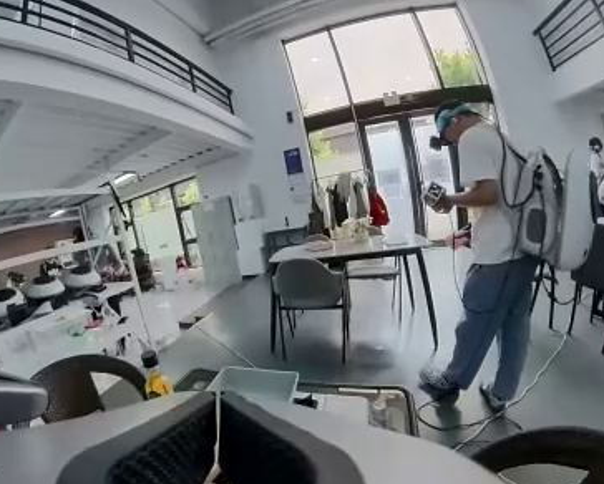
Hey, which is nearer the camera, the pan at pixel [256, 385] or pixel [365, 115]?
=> the pan at pixel [256, 385]
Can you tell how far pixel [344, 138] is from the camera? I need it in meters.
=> 4.60 m
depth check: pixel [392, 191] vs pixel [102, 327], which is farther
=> pixel [392, 191]
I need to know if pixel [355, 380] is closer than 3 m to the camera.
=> yes
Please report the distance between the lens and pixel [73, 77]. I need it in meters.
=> 1.28 m
